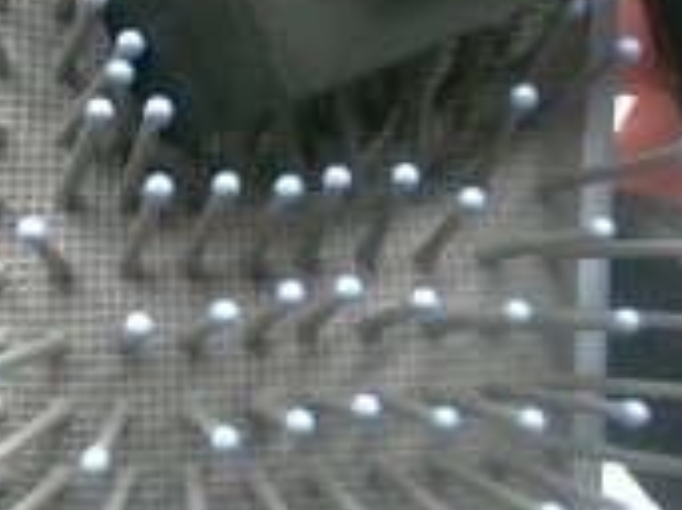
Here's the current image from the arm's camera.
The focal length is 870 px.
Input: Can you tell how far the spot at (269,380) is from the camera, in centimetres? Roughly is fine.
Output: 9 cm
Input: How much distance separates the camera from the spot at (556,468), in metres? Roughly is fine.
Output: 0.10 m
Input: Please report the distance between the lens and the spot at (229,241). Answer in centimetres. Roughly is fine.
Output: 9 cm
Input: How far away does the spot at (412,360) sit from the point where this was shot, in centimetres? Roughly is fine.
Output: 10 cm
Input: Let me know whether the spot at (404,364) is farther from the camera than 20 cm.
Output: No
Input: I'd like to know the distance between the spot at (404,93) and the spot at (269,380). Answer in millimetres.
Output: 39 mm
